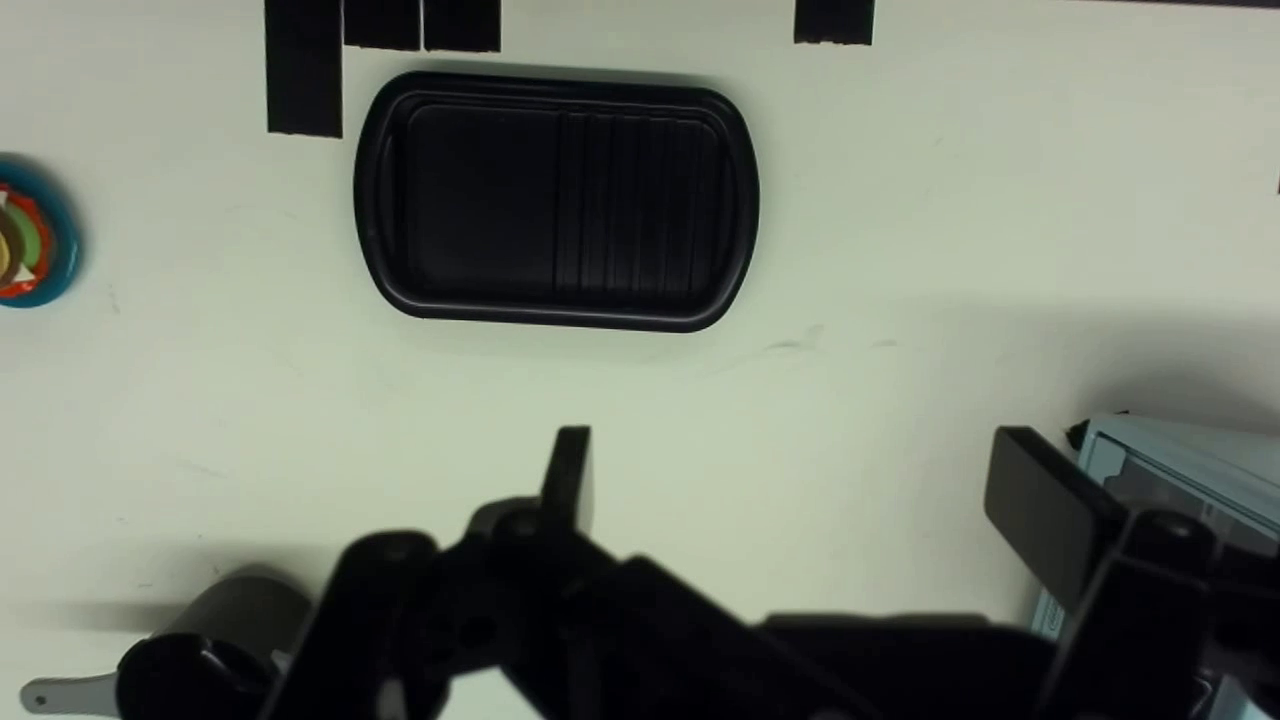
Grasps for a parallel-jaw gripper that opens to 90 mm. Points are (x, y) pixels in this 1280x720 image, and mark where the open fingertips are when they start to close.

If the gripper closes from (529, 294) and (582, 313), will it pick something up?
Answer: No

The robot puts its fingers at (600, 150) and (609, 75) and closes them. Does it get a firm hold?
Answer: Yes

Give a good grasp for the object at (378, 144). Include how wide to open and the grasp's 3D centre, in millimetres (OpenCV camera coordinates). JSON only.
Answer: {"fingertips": [[557, 334], [559, 274]], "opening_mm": 41, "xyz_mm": [-58, -40, 502]}

